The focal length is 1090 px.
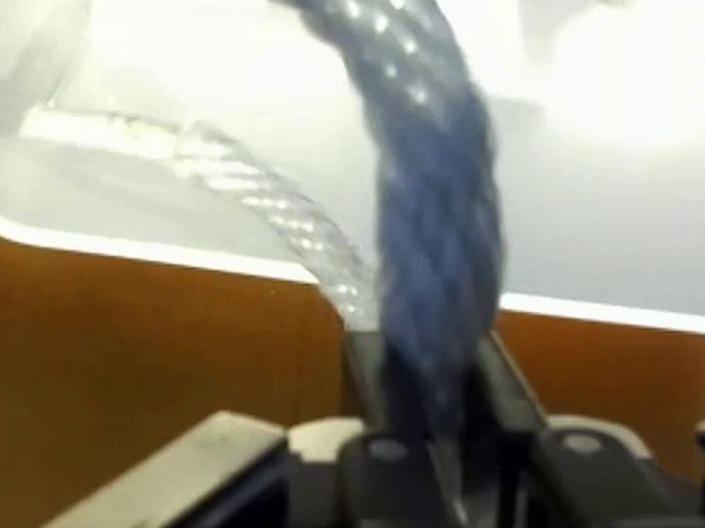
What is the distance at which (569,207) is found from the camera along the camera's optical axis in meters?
0.458

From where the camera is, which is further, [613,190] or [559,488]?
[613,190]

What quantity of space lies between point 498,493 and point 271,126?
1.207ft

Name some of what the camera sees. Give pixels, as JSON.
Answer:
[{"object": "held rope", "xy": [434, 133]}]

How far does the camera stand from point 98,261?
50.3 cm

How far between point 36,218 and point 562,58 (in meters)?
0.250

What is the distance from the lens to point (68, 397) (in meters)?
0.446

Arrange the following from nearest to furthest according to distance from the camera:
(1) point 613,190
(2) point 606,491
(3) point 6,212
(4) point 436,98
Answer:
(2) point 606,491 → (4) point 436,98 → (3) point 6,212 → (1) point 613,190

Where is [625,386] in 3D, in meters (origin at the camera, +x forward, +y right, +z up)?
(0.502, 0.121, -0.056)

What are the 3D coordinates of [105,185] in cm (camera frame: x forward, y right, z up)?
(41.8, -9.7, 3.1)

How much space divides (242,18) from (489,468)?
1.266ft

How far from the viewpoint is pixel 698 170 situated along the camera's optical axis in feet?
1.616

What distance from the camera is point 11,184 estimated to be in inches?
15.65

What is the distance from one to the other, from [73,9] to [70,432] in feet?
0.597

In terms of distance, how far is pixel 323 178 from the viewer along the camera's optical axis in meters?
0.476

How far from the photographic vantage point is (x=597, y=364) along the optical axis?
0.510m

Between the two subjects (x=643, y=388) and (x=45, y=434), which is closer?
(x=45, y=434)

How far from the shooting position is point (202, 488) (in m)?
0.114
